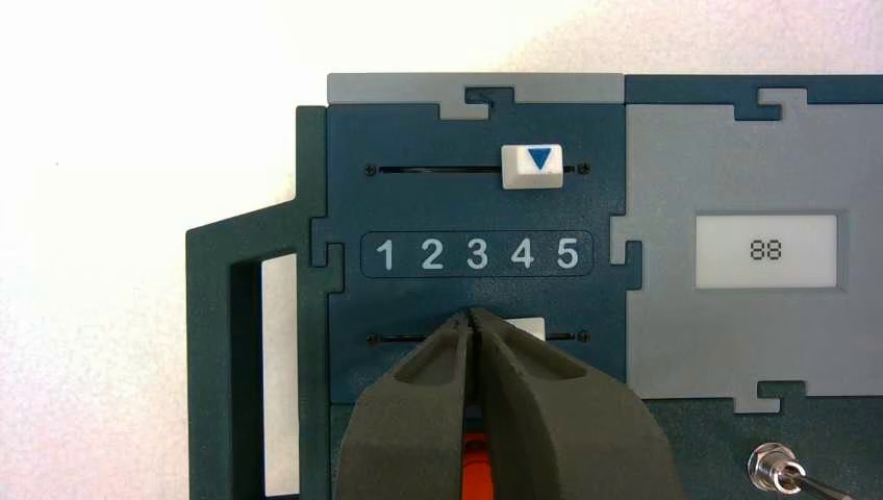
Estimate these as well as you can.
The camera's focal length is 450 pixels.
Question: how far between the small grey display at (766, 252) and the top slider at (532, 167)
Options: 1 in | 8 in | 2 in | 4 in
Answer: 4 in

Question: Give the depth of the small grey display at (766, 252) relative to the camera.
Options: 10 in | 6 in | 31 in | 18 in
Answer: 6 in

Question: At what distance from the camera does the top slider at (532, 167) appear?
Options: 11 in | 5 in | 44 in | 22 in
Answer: 5 in

